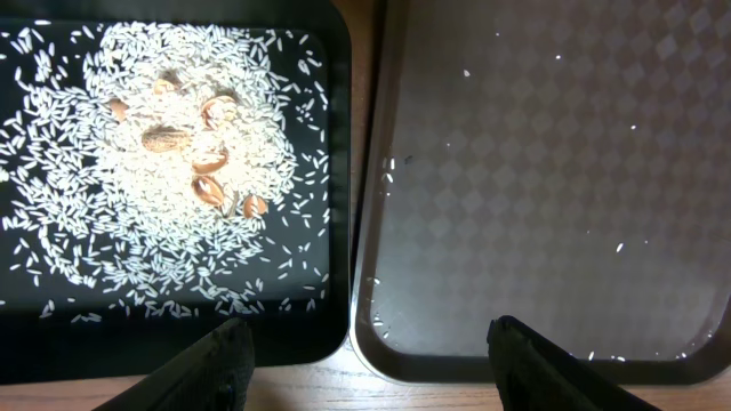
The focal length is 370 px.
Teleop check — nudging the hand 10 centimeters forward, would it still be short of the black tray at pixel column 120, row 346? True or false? false
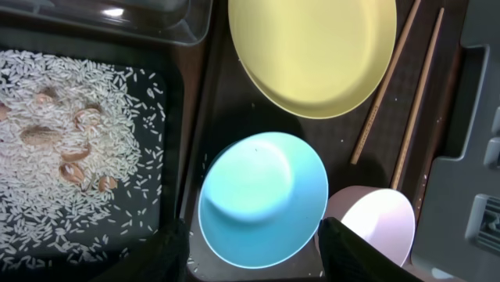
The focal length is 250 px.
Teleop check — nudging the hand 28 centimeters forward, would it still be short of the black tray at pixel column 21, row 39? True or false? false
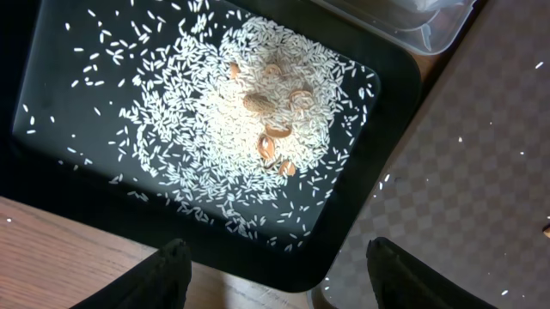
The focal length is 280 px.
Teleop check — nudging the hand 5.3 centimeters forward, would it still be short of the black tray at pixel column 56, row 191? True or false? true
